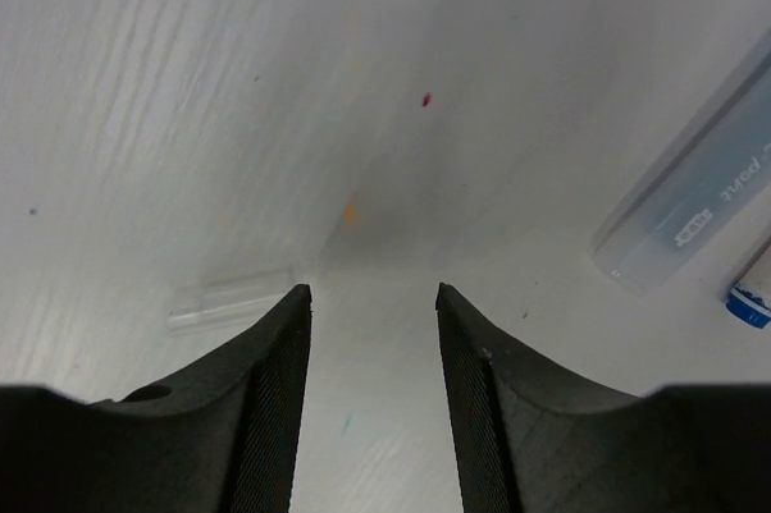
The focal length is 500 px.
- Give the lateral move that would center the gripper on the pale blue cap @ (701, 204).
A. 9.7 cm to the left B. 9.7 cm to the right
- B. 9.7 cm to the right
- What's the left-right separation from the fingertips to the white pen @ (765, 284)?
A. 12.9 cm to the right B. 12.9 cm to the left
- A. 12.9 cm to the right
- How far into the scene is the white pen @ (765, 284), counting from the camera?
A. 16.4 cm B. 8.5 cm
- A. 16.4 cm
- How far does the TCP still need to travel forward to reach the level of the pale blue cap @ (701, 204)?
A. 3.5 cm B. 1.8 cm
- B. 1.8 cm
